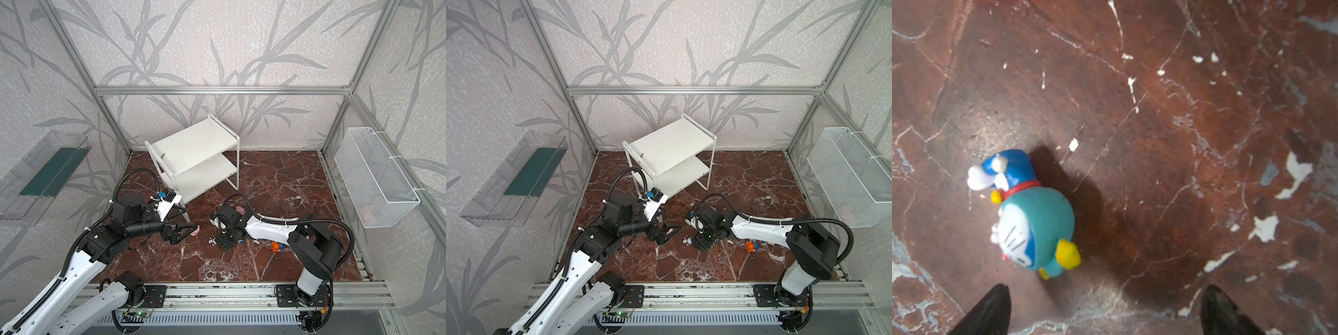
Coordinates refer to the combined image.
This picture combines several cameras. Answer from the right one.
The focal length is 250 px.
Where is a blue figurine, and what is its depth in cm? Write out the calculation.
Pixel: (1031, 213)
Endpoints: (994, 155), (1059, 275)
Span in pixels = sqrt((1059 - 994)**2 + (275 - 155)**2) = 136 px
True span ~ 4.8 cm
Depth = focal length * true span / span in pixels = 250 * 4.8 / 136 = 8.8 cm
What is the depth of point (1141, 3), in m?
0.099
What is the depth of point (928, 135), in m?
0.117
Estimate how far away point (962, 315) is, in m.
0.122
